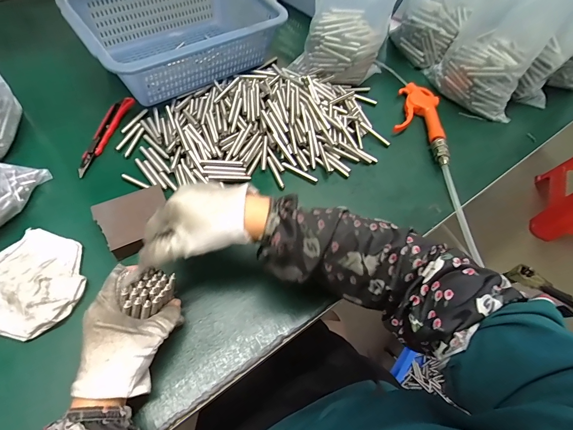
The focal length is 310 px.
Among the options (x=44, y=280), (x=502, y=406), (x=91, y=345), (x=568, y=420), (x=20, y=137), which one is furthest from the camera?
(x=20, y=137)

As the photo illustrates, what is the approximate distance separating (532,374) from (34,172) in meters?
0.55

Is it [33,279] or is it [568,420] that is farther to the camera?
[33,279]

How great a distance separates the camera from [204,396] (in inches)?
11.89

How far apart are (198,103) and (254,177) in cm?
16.8

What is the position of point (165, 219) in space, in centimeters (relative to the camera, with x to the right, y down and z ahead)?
(-11.0, 0.4, 28.6)

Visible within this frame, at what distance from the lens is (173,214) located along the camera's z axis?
28.4cm

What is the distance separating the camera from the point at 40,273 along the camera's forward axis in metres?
0.34

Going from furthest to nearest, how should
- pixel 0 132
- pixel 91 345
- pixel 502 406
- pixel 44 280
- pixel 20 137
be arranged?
pixel 20 137 > pixel 0 132 > pixel 44 280 > pixel 91 345 > pixel 502 406

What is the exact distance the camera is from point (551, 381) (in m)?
0.18

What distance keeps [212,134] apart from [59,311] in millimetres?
287

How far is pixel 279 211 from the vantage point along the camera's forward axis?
289 millimetres

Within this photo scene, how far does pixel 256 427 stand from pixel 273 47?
0.83 m

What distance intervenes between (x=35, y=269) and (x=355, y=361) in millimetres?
451

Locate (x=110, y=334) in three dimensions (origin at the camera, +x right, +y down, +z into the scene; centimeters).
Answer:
(-14.9, 10.1, 26.6)

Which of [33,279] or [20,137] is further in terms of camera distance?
[20,137]

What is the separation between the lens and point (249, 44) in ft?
1.80

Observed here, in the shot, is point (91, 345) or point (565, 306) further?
point (565, 306)

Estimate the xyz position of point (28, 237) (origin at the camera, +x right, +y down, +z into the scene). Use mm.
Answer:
(-302, 26, 367)

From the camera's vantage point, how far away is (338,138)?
49.1cm

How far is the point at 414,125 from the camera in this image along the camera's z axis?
0.57 meters

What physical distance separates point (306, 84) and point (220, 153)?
0.19 metres

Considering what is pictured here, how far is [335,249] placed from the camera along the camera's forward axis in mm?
288
